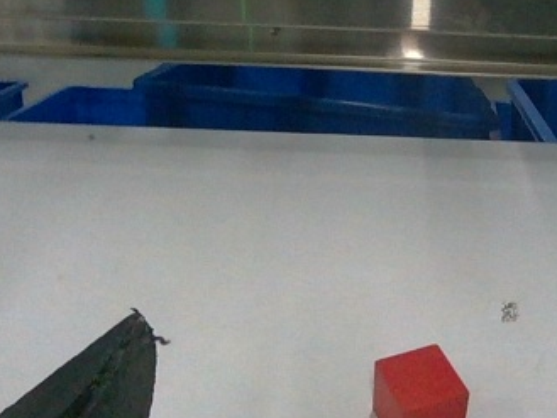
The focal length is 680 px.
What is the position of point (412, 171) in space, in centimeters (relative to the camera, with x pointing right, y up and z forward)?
(11.2, 3.1, 56.0)

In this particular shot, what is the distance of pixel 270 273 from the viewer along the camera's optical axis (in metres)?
0.454

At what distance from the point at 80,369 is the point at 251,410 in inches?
11.01

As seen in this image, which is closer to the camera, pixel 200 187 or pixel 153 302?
pixel 153 302

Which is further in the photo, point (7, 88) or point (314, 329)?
point (7, 88)

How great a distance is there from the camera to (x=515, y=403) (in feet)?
1.127

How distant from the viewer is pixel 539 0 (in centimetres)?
49.2

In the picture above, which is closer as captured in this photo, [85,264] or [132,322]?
[132,322]

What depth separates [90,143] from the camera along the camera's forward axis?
2.058 feet

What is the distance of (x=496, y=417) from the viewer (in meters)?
0.337

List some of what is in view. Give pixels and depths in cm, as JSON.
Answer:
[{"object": "white tabletop", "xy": [77, 227], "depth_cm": 51.3}, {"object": "magnetic block", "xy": [422, 400], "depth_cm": 31.1}]

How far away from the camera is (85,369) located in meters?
0.089

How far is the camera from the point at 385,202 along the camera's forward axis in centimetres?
52.3

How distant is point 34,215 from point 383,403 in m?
0.315

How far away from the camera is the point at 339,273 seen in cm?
45.0

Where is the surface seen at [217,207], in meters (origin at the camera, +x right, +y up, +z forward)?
(-0.045, 0.002, 0.526)

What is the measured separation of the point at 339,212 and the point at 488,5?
0.196 metres
